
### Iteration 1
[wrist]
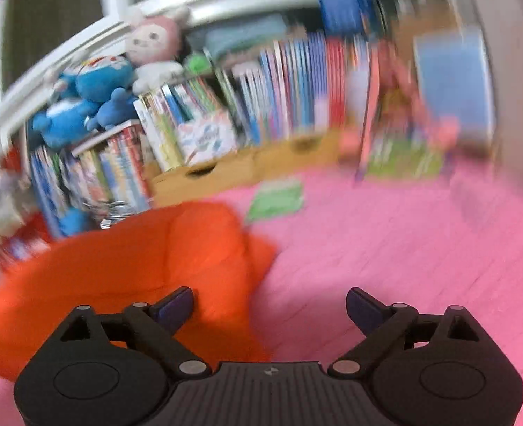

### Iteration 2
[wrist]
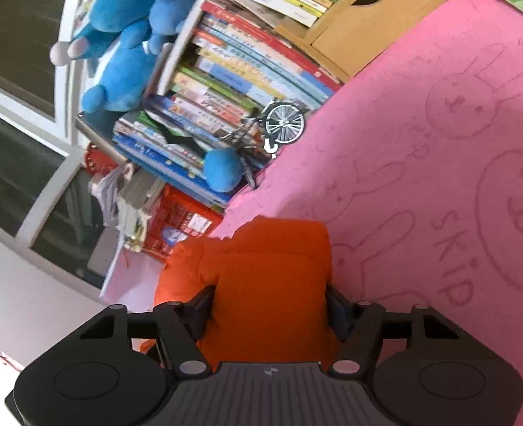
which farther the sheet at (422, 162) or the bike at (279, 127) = bike
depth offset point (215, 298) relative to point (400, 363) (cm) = 7.0
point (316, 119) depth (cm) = 35.4
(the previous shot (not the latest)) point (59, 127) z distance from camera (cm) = 50.9
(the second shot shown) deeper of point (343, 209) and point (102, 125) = point (102, 125)
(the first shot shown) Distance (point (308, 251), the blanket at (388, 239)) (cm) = 9.0
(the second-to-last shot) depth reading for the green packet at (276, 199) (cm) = 45.7
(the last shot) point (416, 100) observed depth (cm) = 17.4
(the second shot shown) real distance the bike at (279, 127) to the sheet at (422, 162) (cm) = 27.8
